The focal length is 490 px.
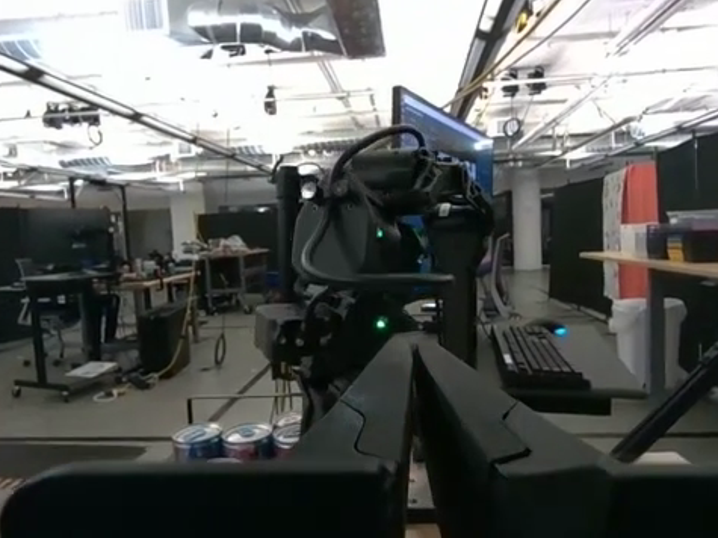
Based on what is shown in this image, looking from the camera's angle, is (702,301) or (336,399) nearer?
(336,399)

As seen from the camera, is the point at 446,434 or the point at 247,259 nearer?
the point at 446,434

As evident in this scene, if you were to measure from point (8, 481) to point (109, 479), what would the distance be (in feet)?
10.89

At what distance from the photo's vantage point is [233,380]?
4082mm

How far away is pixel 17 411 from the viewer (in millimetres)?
3568

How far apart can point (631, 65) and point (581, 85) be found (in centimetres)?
50.2

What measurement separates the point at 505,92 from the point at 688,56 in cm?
164.7

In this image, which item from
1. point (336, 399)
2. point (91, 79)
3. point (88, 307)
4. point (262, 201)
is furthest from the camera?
point (262, 201)

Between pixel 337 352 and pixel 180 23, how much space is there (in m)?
3.90

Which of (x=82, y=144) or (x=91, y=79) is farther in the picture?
(x=82, y=144)

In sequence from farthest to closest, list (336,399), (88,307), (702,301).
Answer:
(88,307)
(702,301)
(336,399)

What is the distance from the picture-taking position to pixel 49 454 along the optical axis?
2.88 metres

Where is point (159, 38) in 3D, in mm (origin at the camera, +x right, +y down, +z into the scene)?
(-1543, -1783, 3814)

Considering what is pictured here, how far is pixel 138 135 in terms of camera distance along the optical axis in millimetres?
5628

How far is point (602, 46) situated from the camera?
433.1 cm

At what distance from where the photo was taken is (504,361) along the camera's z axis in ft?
3.30

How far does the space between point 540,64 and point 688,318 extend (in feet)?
9.57

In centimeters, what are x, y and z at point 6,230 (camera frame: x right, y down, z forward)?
(-376.9, -41.2, 527.4)

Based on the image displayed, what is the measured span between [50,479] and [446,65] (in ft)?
15.85

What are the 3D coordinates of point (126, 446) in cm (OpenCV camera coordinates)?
(-139.1, 106.2, 292.4)

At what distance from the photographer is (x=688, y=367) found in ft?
10.71

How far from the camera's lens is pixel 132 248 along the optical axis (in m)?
5.68

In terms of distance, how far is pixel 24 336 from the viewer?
553.3 cm
